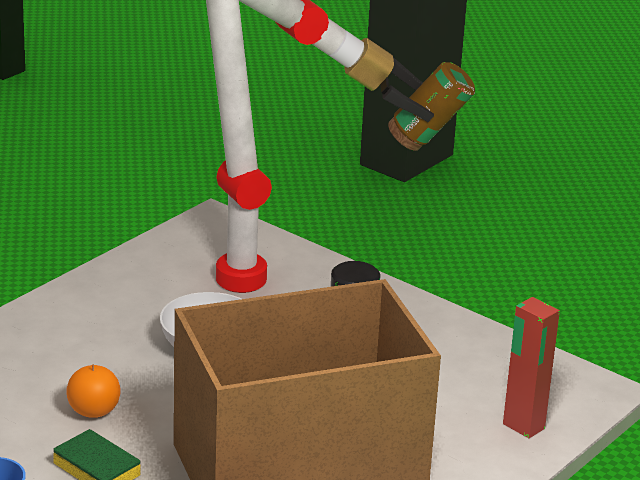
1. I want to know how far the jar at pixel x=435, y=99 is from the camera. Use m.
around 2.95 m
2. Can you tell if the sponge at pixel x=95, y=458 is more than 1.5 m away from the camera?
yes
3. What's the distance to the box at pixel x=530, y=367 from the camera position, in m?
around 2.57 m
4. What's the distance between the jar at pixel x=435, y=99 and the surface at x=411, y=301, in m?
around 0.32 m
